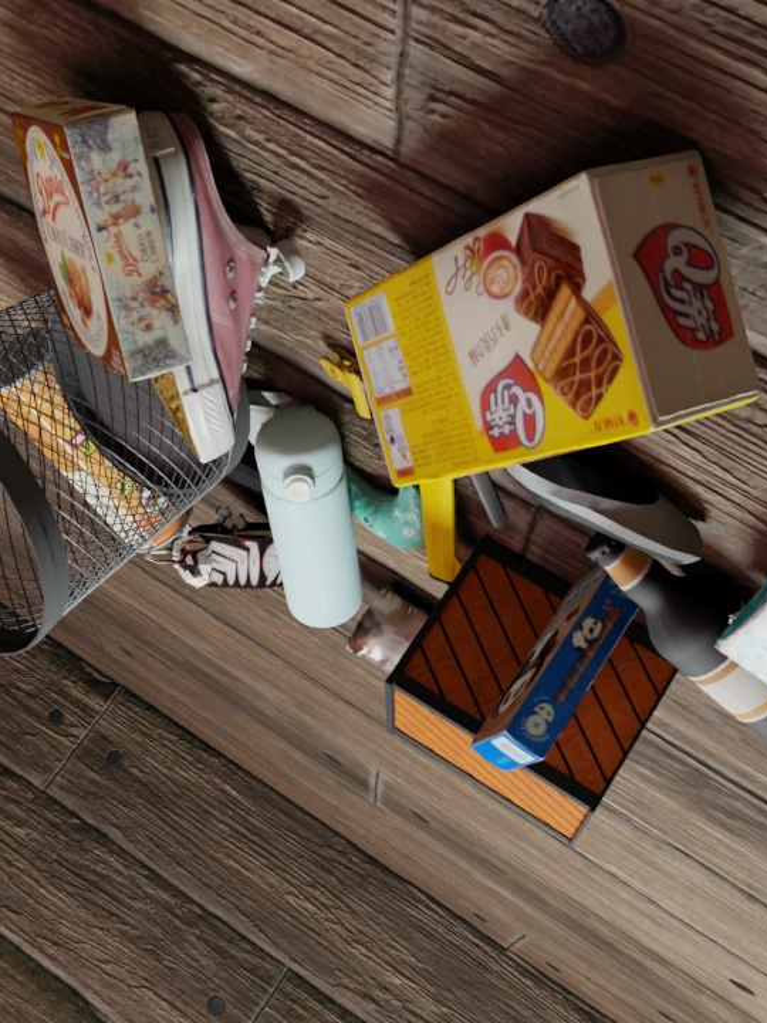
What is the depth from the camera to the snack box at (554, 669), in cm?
88.9
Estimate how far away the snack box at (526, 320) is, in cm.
62.5
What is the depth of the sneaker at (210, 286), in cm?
81.7
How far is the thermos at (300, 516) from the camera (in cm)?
102.6
